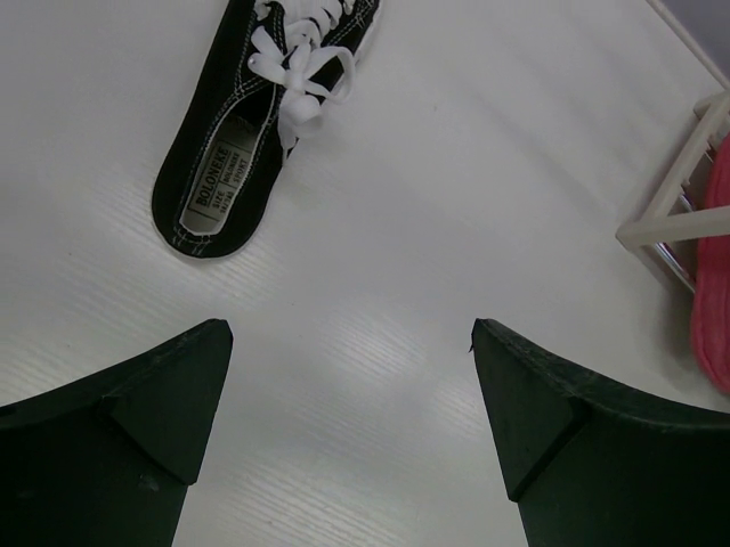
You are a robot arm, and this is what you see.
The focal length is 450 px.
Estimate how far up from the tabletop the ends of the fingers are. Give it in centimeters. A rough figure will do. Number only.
16
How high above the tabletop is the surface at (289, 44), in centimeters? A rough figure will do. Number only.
8
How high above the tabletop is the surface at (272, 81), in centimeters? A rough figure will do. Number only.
8
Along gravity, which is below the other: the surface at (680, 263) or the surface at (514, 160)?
surface at (514, 160)
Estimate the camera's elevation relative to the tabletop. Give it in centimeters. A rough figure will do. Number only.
30
